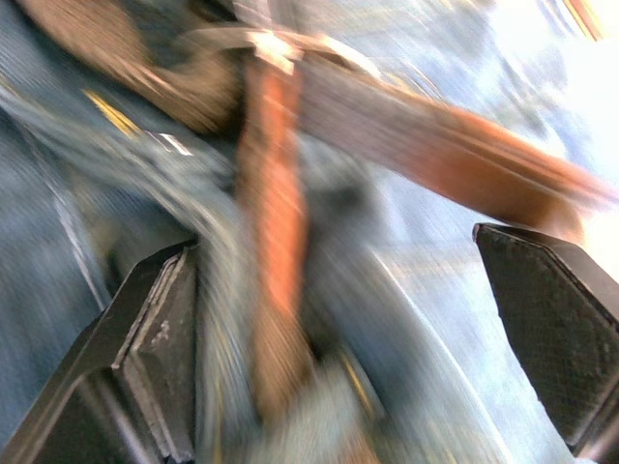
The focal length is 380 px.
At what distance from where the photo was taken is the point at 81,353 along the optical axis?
0.058 meters

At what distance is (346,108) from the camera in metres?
0.088

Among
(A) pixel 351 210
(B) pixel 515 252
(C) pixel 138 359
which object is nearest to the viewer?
(C) pixel 138 359

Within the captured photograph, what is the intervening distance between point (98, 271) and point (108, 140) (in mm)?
30

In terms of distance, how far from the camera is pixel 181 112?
0.089m

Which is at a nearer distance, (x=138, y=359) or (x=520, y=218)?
(x=138, y=359)

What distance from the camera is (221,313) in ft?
0.257

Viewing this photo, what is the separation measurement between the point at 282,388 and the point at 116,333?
34 millimetres

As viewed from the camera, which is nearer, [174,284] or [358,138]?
[174,284]

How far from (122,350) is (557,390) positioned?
3.01 inches

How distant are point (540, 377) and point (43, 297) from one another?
103 millimetres

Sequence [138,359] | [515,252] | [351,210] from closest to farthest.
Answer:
[138,359] < [515,252] < [351,210]

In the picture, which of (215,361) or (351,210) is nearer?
(215,361)

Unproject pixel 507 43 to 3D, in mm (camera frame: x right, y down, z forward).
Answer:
(130, -118, 248)

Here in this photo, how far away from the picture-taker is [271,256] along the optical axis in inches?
3.22

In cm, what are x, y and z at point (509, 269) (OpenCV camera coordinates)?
(4.4, 1.0, 8.4)

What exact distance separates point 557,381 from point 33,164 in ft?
0.389

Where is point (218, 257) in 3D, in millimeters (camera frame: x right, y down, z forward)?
(-19, 7, 80)

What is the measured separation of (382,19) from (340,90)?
129 millimetres

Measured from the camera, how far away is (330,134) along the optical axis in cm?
9.3

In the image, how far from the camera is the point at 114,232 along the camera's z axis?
9.1 cm

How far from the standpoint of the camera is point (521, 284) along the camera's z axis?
0.079 m

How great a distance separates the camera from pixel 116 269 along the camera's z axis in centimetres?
8.9
